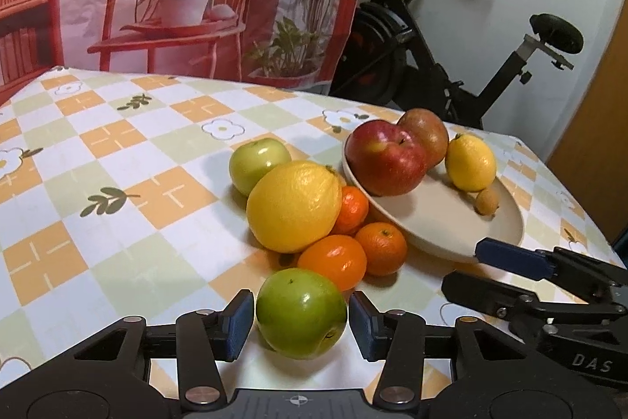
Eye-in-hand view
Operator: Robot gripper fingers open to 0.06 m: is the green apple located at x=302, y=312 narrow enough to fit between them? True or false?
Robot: True
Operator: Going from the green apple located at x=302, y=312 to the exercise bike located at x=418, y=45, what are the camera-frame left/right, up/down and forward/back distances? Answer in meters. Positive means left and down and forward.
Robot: (-0.427, -0.670, 0.898)
